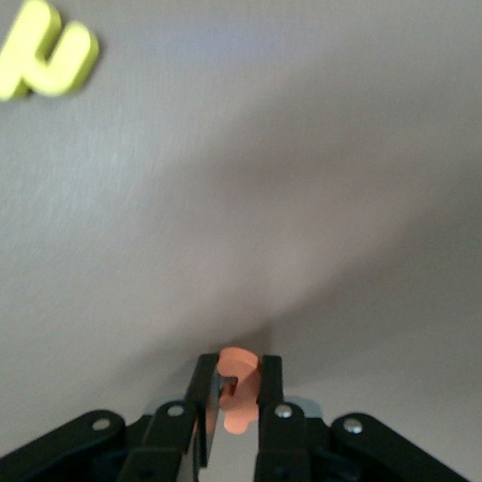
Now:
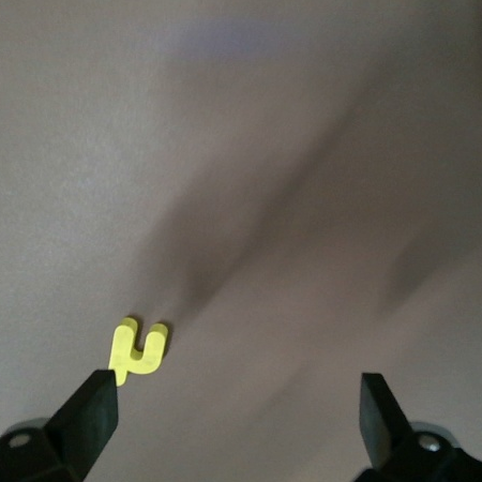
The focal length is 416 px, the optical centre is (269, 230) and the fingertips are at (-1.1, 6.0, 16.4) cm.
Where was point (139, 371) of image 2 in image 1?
[38, 86]
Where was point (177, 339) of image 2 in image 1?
[106, 67]
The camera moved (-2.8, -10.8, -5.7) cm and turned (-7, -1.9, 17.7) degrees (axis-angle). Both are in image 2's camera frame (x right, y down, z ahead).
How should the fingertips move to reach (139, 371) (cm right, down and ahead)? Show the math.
In image 1: (38, 86)
Lens distortion: small
With the camera's turn undone = (38, 86) rotated by (7, 1.9, -17.7) degrees = (6, 109)
Disparity in y = 109 - 371 = -262 px
Pixels from centre = 109 - 230 = -121 px
Depth = (focal length * move down - pixels from centre * move ahead) / disparity = (416 * (-10.8) - (-121) * (-5.7)) / (-262) = (-4492.8 - 689.7) / (-262) = -5182.5 / (-262) = 19.8 cm
Right of the camera = (x - centre x) * depth / focal length = (139 - 269) * 19.8 / 416 = -6.2 cm
Down from the camera = (y - centre y) * depth / focal length = (371 - 230) * 19.8 / 416 = 6.7 cm
From the fingertips = (right, down, depth) - fingertips = (-6.2, 6.7, 19.8) - (-1.1, 6.0, 16.4) = (-5.1, 0.7, 3.4) cm
Between the fingers? no
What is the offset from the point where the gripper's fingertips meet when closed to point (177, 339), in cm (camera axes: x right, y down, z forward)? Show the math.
In image 1: (106, 67)
Lens distortion: small
With the camera's turn undone = (106, 67) rotated by (7, 1.9, -17.7) degrees = (63, 68)
Disparity in y = 68 - 339 = -271 px
Pixels from centre = 68 - 230 = -162 px
Depth = (focal length * move down - pixels from centre * move ahead) / disparity = (416 * (-10.8) - (-162) * (-5.7)) / (-271) = (-4492.8 - 923.4) / (-271) = -5416.2 / (-271) = 20.0 cm
Right of the camera = (x - centre x) * depth / focal length = (177 - 269) * 20.0 / 416 = -4.4 cm
Down from the camera = (y - centre y) * depth / focal length = (339 - 230) * 20.0 / 416 = 5.2 cm
From the fingertips = (right, down, depth) - fingertips = (-4.4, 5.2, 20.0) - (-1.1, 6.0, 16.4) = (-3.3, -0.8, 3.6) cm
Between the fingers? no
